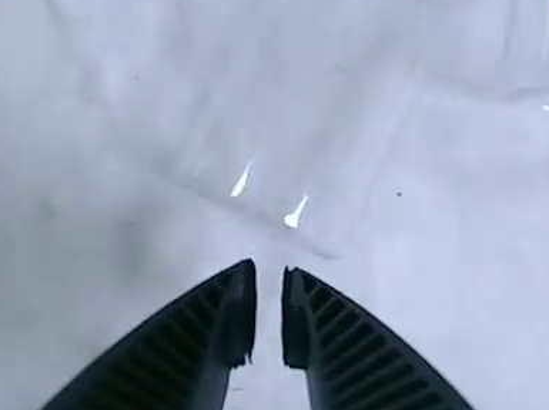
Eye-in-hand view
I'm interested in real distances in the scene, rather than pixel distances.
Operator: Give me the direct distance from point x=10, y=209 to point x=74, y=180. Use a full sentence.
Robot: A straight line from point x=10, y=209 to point x=74, y=180 would be 1.8 centimetres long.
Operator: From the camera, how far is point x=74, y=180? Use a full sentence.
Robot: Point x=74, y=180 sits 17.0 centimetres from the camera.
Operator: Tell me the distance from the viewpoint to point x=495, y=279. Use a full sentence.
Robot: The distance between the lens and point x=495, y=279 is 18.3 centimetres.
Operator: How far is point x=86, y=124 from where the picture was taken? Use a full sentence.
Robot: Looking through the camera, point x=86, y=124 is about 17.2 centimetres away.
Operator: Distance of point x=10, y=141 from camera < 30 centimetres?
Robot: yep
